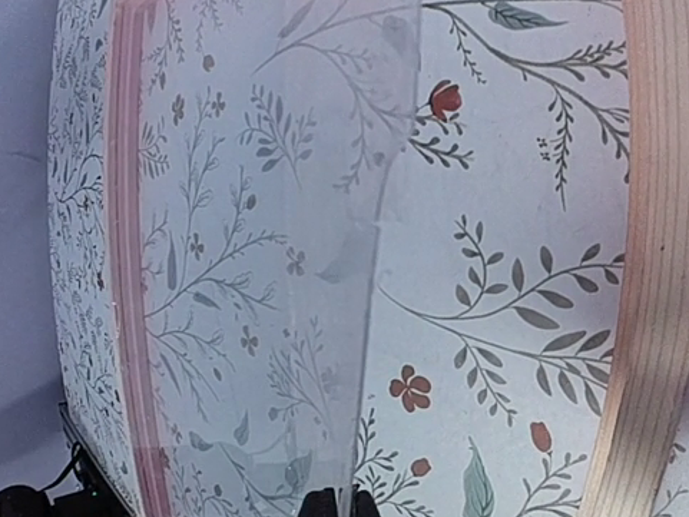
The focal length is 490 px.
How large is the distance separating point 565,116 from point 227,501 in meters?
0.272

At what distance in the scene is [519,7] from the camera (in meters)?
0.116

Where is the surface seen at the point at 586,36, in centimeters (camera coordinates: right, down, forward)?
(6.1, -5.6, 10.4)

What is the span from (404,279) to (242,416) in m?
0.130

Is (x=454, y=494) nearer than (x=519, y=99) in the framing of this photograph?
No

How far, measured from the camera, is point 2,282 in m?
0.553

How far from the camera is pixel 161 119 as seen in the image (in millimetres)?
273

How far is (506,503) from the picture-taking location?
13.4 centimetres

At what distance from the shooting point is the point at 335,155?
0.173 metres

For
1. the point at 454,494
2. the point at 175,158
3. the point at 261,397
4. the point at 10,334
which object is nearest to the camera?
the point at 454,494

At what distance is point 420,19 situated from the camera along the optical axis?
0.140m

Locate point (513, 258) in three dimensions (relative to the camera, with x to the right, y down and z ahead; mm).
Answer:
(46, 0, 128)

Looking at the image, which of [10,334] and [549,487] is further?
[10,334]

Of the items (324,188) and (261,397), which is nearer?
(324,188)

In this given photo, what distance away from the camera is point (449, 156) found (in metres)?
0.139

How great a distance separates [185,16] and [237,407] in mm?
217

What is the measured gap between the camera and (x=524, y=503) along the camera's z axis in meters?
0.129

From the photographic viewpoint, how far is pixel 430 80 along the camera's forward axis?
0.140 meters

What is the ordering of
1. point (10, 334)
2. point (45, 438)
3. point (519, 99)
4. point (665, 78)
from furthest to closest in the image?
point (45, 438) → point (10, 334) → point (519, 99) → point (665, 78)

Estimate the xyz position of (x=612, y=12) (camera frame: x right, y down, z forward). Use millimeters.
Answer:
(66, -61, 98)

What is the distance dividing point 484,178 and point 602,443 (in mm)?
80

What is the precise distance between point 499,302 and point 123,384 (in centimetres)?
29.8

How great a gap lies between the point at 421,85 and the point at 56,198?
501 mm
